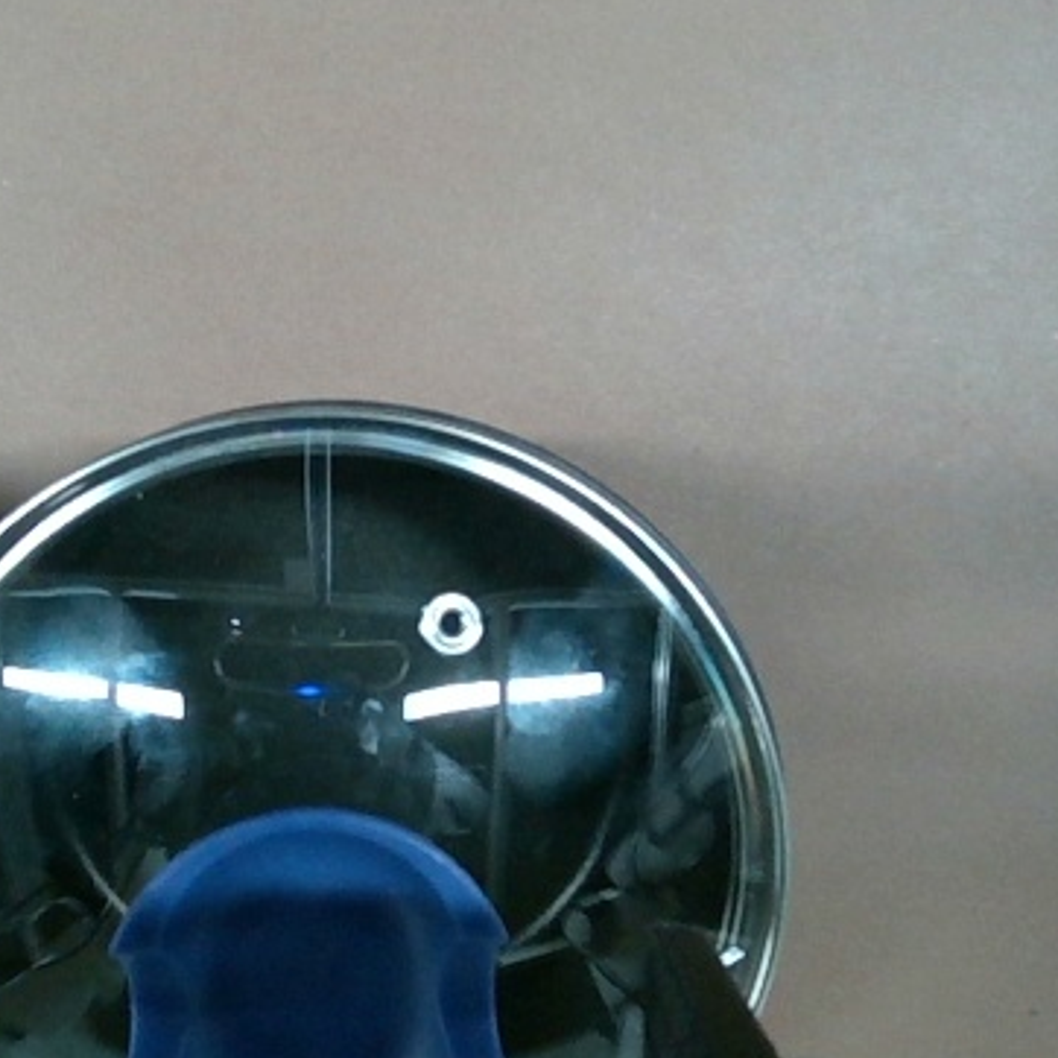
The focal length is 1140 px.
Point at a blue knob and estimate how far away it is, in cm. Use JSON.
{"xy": [311, 1003], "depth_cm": 16.5}
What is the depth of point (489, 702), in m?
0.213
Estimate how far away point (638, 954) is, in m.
0.220
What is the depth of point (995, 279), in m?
0.279
